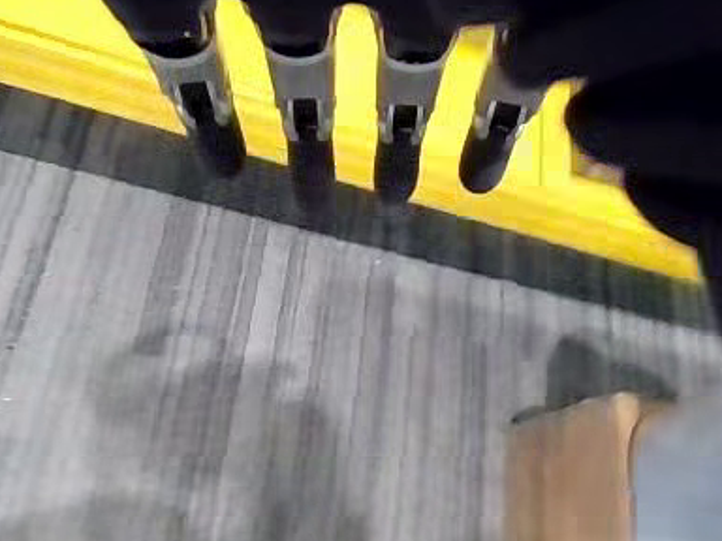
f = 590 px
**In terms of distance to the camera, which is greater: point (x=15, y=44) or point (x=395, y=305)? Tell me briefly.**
Point (x=395, y=305), it's more distant.

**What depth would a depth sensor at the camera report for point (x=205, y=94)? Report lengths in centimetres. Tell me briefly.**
Its depth is about 13.0 centimetres.

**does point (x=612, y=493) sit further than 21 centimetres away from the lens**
yes

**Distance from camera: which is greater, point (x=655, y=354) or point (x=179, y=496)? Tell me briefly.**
Point (x=655, y=354) is the more distant one.

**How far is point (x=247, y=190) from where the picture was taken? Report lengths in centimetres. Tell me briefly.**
About 71.3 centimetres from the camera.

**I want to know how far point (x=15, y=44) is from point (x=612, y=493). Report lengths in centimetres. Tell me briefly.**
Around 60.2 centimetres.

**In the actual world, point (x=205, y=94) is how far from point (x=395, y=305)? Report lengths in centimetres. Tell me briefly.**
Best guess: 59.1 centimetres.

